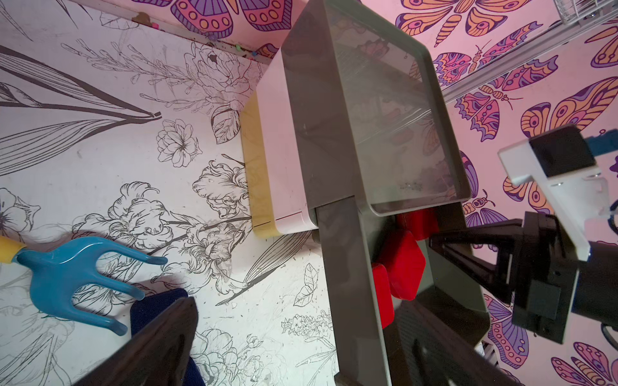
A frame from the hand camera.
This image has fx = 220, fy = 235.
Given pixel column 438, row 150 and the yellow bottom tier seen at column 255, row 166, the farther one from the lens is the yellow bottom tier seen at column 255, row 166.
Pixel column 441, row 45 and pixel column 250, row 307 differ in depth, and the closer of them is pixel column 250, row 307.
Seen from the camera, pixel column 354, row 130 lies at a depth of 177 mm.
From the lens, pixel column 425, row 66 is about 296 mm away.
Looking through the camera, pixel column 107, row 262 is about 235 mm away.
